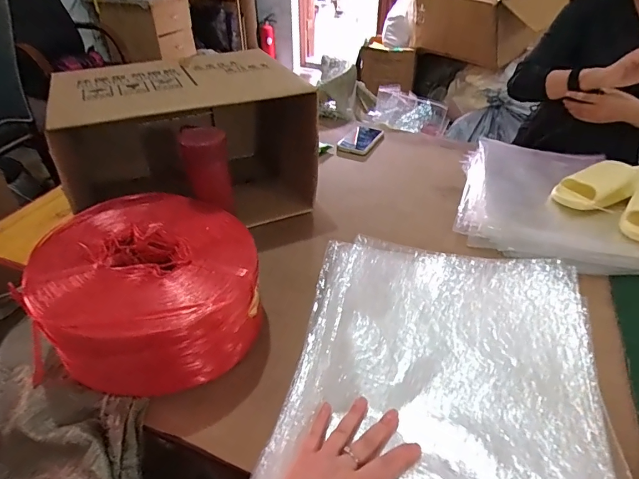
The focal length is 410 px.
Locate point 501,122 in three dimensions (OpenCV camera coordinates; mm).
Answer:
(1093, -702, 2460)

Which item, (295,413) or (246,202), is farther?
(246,202)

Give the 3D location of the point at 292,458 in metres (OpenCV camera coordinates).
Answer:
(-0.029, 0.228, 0.427)

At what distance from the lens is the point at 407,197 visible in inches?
32.87

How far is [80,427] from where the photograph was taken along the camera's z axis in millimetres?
471

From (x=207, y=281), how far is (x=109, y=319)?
0.11m

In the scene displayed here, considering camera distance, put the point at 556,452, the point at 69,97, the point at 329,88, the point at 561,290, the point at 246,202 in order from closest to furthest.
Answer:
the point at 556,452, the point at 561,290, the point at 69,97, the point at 246,202, the point at 329,88

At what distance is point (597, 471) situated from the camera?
0.39 m

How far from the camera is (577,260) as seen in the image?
714mm

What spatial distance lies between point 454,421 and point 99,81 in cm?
75.5

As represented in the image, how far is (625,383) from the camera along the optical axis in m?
0.54

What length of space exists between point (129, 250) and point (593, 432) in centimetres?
58.6

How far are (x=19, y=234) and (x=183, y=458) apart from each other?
54.6cm

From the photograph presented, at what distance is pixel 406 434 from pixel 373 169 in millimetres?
647

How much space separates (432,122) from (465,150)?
26.8 cm

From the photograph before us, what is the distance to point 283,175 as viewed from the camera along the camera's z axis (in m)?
0.90

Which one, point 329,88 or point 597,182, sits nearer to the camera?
point 597,182

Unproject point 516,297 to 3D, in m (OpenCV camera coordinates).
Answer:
(0.264, 0.078, 0.548)

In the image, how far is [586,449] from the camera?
0.41 metres

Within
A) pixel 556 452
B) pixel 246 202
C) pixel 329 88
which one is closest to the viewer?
pixel 556 452

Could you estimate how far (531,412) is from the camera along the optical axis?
0.45 meters

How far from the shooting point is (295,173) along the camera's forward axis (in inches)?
33.17

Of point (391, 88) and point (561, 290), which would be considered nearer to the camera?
point (561, 290)
